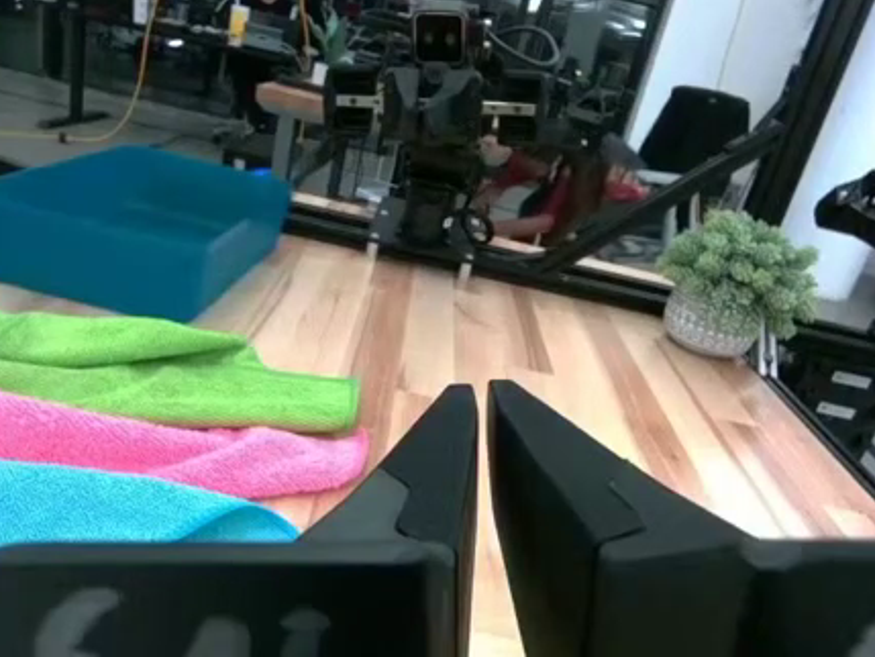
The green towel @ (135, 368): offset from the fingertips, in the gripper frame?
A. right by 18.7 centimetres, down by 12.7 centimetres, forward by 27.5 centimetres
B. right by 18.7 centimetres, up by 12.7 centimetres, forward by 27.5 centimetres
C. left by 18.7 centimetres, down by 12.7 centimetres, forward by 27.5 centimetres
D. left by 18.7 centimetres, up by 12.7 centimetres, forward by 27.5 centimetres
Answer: C.
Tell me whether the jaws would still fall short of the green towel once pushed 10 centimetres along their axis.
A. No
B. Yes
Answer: B.
